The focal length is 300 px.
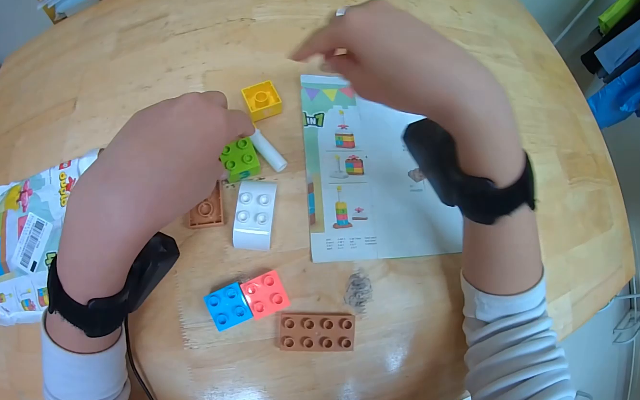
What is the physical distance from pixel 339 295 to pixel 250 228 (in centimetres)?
9.7

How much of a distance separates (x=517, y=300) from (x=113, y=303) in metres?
0.279

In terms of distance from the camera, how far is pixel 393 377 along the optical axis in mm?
230

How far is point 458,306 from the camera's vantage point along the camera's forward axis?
0.852 ft

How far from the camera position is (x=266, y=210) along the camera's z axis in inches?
9.61

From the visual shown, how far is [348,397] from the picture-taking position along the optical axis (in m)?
0.218

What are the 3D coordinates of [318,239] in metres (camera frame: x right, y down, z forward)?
(-0.001, 0.035, 0.262)

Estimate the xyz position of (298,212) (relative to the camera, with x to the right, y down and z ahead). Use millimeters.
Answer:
(-19, 11, 269)

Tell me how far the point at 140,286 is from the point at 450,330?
274 mm

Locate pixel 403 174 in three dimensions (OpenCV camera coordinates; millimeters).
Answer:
(84, -26, 288)

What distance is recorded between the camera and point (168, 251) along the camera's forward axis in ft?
0.583

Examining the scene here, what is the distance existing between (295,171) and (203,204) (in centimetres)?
9.1

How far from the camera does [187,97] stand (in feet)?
0.511

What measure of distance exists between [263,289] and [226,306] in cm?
3.3

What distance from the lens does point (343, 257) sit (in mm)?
259

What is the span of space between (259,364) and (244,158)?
18.2 centimetres

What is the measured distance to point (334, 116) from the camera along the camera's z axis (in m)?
0.302

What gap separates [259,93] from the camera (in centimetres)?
27.6
